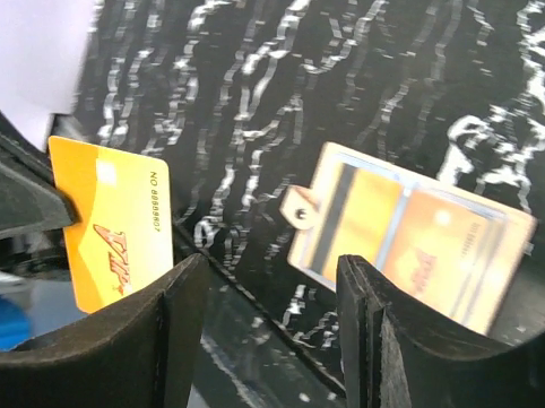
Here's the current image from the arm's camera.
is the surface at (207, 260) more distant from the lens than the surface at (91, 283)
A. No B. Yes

B.

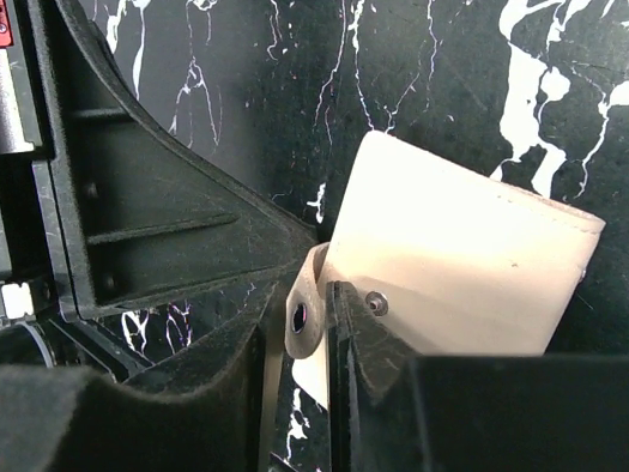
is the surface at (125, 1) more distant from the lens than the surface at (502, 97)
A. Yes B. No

A.

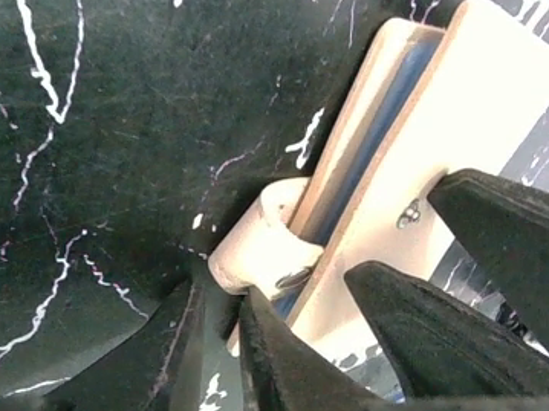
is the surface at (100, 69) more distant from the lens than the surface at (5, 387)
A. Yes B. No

B.

